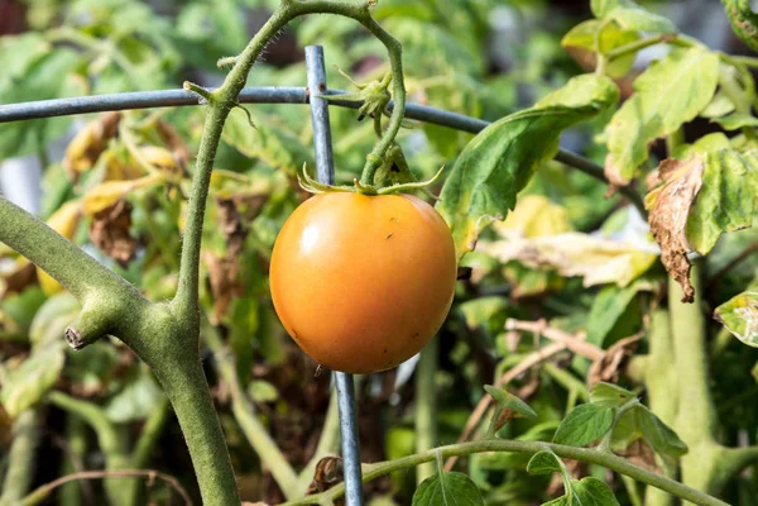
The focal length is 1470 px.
Which of the green calyx at (x=363, y=187) and the green leaf at (x=513, y=157) is at the front, depth-wise?
The green calyx.
How much deeper does the green stem at (x=250, y=419) sit in the image than the spot at pixel (x=90, y=282)? Measure in millimetres.
300 millimetres.
Of the ripe tomato at (x=363, y=278) and the spot at pixel (x=692, y=210), which lies nearer to the camera?
The ripe tomato at (x=363, y=278).
how far between the spot at pixel (x=90, y=282) and the green calyx at (x=363, y=187)
Measure in millimetres.
101 millimetres.
Camera-to-curled dry leaf at (x=675, y=215) range? Measure in millimetres.
585 millimetres.
Which one is deeper in the image, the spot at pixel (x=126, y=375) or the spot at pixel (x=705, y=416)?
The spot at pixel (x=126, y=375).
How far are the spot at pixel (x=705, y=416) and the green leaf at (x=513, y=157) from each other? Measure in millimetres.
172 millimetres.
